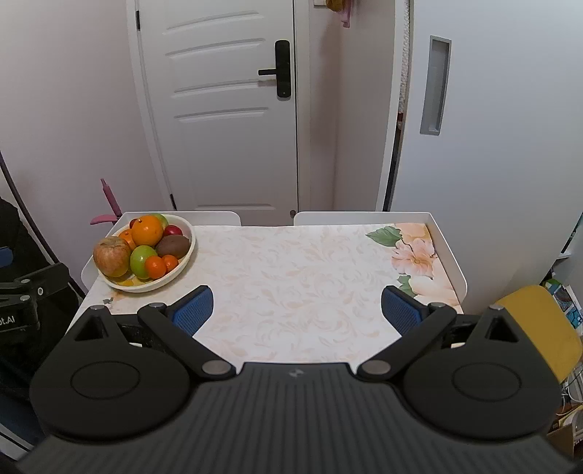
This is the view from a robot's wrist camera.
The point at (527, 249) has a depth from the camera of 66.9 centimeters.
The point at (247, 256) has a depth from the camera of 47.0 centimeters.
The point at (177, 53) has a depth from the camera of 101.6 centimeters.
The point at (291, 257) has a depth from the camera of 46.7 centimeters.
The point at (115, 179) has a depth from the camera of 104.1 centimeters.
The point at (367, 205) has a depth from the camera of 67.7 centimeters.
